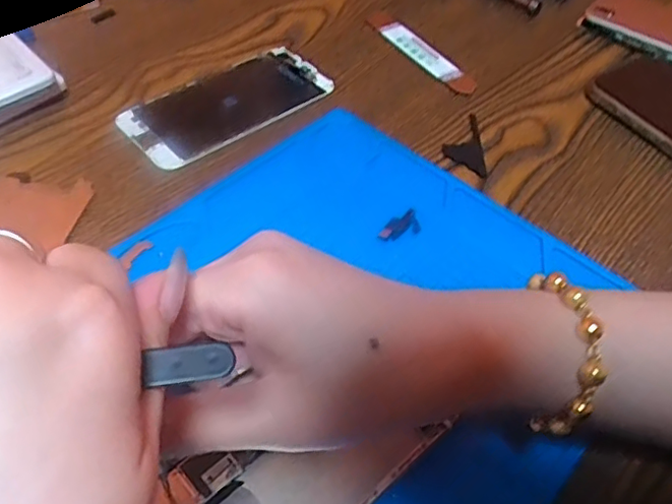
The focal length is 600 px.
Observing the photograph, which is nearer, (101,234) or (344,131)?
(101,234)

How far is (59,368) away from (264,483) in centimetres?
14.9

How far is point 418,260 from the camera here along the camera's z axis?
1.050 ft

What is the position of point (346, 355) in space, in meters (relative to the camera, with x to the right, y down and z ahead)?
(0.003, 0.030, 0.173)

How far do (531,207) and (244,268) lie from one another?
8.93 inches

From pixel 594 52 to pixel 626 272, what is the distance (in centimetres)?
21.2

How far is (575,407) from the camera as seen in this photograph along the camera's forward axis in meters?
0.197

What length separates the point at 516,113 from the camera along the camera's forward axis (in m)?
0.406

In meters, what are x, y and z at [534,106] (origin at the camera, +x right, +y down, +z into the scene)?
(0.137, -0.101, 0.414)

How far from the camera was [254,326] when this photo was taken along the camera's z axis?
0.171m

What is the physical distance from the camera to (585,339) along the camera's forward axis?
0.195 metres

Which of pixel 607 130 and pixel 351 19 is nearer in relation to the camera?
pixel 607 130

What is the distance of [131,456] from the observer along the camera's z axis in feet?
0.373

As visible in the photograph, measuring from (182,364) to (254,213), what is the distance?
0.662 ft

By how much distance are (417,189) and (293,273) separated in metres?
0.188

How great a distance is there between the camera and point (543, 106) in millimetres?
414

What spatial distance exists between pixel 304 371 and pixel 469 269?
0.546ft

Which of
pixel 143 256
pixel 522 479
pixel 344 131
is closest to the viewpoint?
pixel 522 479

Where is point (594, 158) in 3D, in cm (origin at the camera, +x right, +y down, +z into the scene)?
(16.3, -5.9, 37.8)

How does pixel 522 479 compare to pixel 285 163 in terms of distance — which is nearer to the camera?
pixel 522 479

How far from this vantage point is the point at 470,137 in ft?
1.257

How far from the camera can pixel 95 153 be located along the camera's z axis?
35.4cm

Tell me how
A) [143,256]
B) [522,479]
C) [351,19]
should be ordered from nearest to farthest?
[522,479] → [143,256] → [351,19]
